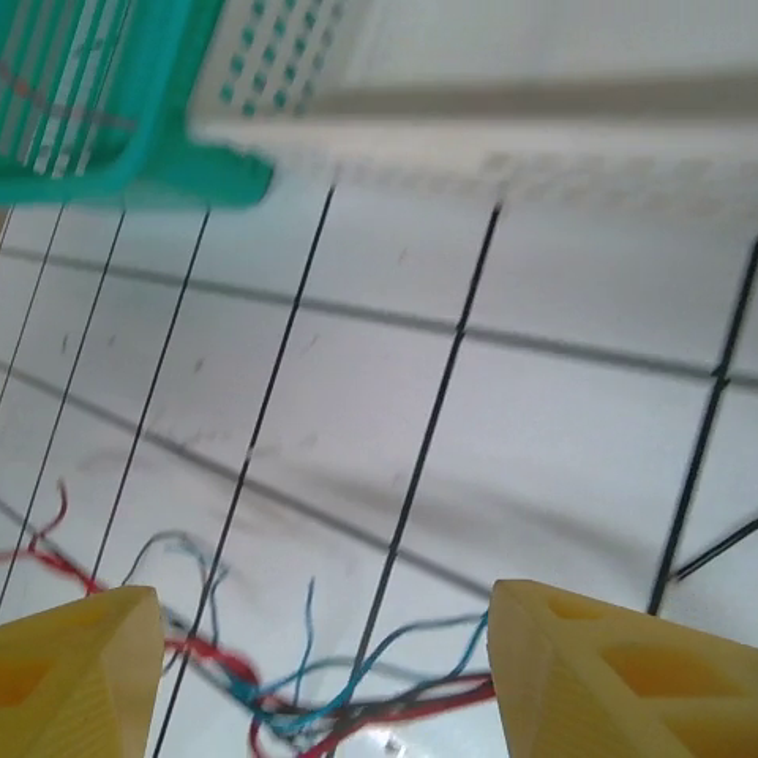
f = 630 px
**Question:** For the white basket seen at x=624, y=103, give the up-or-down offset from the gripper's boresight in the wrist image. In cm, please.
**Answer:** 6.3 up

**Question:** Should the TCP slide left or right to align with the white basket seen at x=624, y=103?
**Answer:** right

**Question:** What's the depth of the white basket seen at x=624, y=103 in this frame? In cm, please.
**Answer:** 24.6

